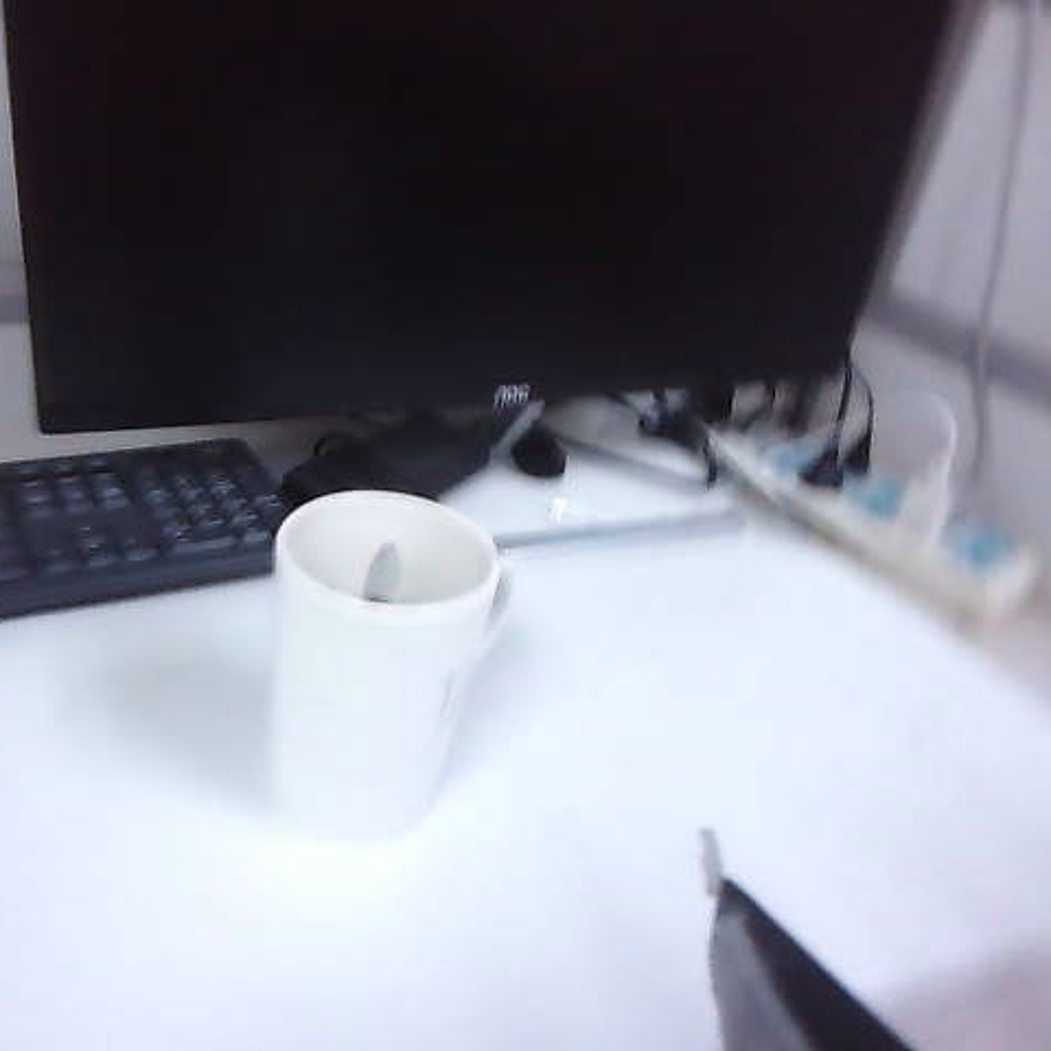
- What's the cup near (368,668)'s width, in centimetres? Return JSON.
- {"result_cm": 7.5}
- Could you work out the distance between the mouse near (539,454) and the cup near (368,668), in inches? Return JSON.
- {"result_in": 15.8}
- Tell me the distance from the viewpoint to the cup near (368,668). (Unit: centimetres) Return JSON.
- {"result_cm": 35.3}
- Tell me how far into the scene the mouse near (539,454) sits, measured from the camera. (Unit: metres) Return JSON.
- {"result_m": 0.726}
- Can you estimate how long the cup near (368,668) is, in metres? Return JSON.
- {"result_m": 0.137}
